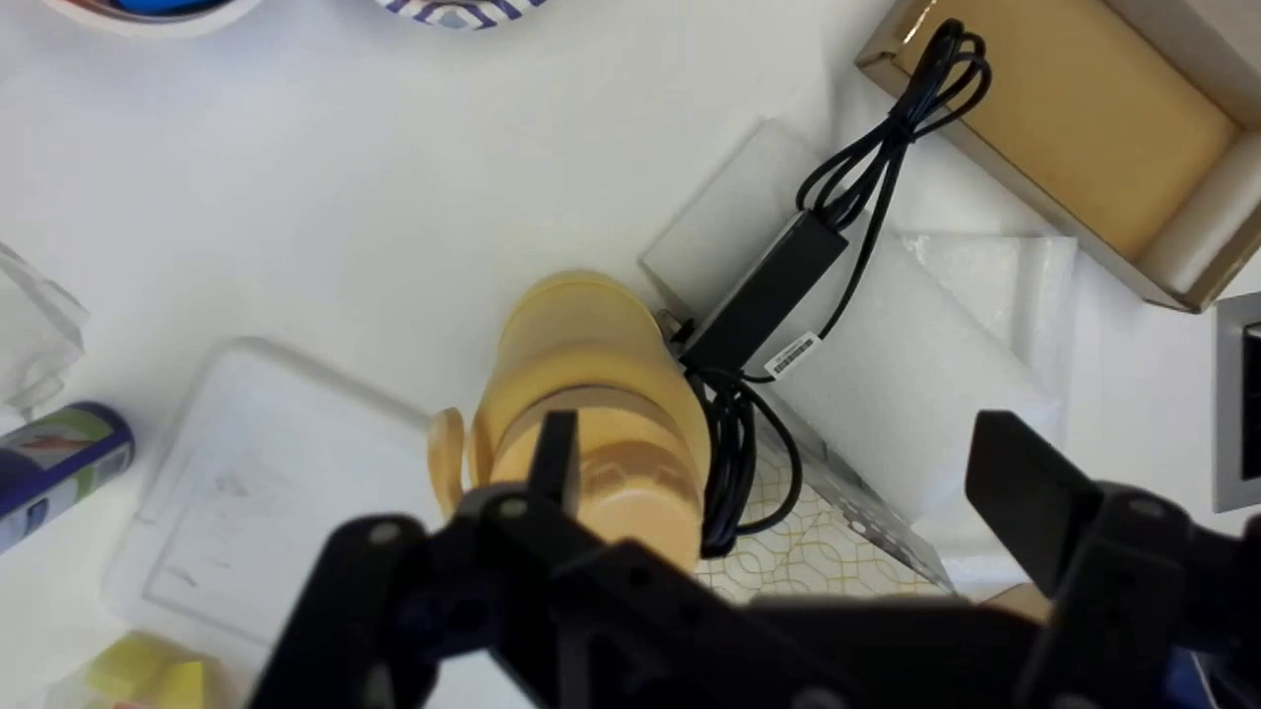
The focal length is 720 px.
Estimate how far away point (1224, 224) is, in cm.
45.4
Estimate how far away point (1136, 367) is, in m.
0.492
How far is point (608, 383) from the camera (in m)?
0.235
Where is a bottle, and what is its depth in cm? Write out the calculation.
Position in the image: (67, 451)
Endpoints: (22, 427), (74, 503)
Apparent size = sqrt((74 - 22)^2 + (503 - 427)^2) = 92 px
True size: about 4.6 cm
Depth = focal length * true size / apparent size = 720 * 4.6 / 92 = 36.0 cm
